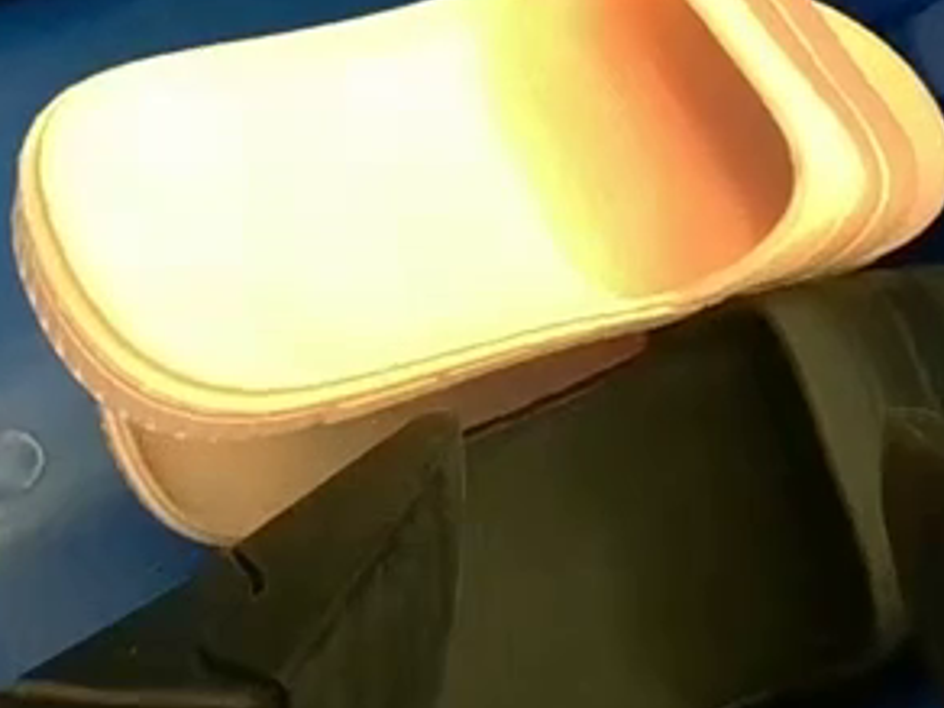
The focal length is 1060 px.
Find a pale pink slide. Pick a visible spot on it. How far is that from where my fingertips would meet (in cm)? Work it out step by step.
Where the fingertips would meet: at (708, 460), depth: about 10.9 cm
Pale pink slide: at (476, 182), depth: about 22.8 cm
Forward = object depth - fingertip depth = 22.8 - 10.9 = 11.9 cm
Right of the fingertips: about -3.8 cm
Down from the fingertips: about -3.9 cm
Distance = sqrt(forward^2 + right^2 + down^2) = sqrt(11.9^2 + (-3.8)^2 + (-3.9)^2) = 13.1 cm
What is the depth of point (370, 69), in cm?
22.6
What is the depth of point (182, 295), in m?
0.183
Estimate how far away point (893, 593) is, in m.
0.233
